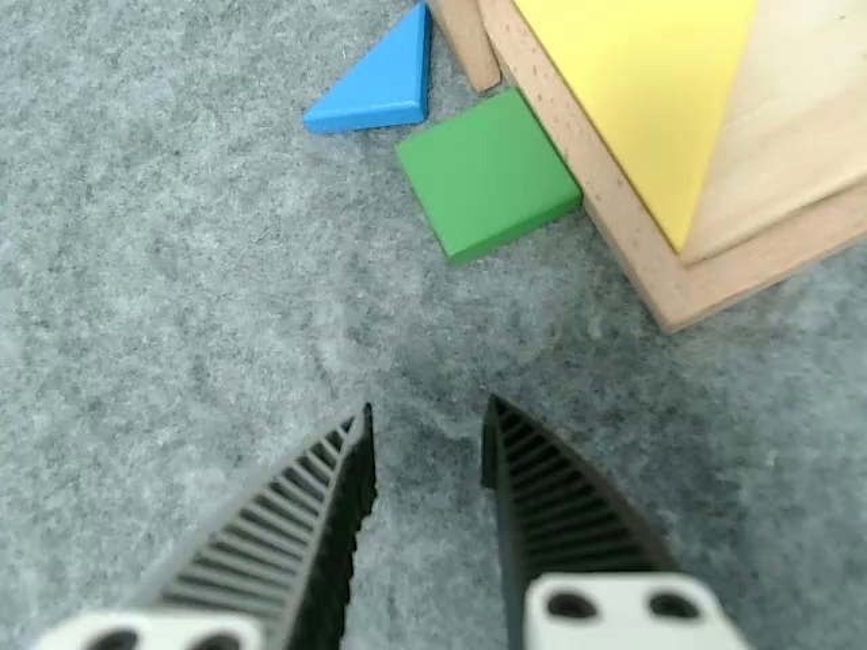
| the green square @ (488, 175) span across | 3.4 centimeters |
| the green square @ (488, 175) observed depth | 15.1 centimeters |
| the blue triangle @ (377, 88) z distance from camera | 16.2 centimeters |
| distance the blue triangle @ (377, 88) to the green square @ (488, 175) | 3.9 centimeters |
